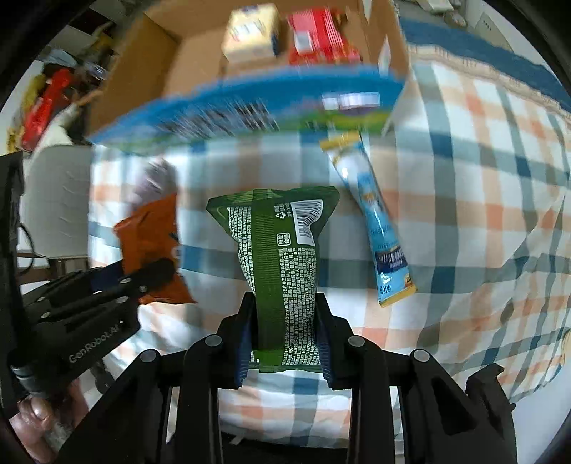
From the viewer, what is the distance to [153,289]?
163mm

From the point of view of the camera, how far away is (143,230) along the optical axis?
174 millimetres

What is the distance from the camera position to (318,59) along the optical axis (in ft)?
0.634

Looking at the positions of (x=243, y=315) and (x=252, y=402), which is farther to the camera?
(x=252, y=402)

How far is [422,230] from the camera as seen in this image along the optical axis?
18.9 centimetres

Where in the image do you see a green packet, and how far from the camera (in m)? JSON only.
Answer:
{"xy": [277, 250], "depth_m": 0.106}

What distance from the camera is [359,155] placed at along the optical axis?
0.194 metres

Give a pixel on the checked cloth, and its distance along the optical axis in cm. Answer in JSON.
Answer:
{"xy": [464, 178], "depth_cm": 17.0}

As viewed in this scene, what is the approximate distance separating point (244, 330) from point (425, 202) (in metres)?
0.202

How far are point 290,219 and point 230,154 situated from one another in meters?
0.157

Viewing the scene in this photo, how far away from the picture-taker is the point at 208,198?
237 mm

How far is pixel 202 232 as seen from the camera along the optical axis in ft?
0.790

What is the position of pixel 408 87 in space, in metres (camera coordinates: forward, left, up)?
(0.173, -0.143, 0.174)

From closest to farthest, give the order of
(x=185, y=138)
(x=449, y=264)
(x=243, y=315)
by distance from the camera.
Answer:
1. (x=243, y=315)
2. (x=449, y=264)
3. (x=185, y=138)

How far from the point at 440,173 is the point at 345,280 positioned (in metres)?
0.151

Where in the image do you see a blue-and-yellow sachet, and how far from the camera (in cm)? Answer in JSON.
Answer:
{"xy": [375, 221], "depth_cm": 19.3}

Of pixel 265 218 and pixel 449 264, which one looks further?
pixel 449 264

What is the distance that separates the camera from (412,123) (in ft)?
0.586

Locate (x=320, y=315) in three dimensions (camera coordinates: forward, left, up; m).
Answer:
(0.096, -0.018, -0.033)

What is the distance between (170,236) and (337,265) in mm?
162
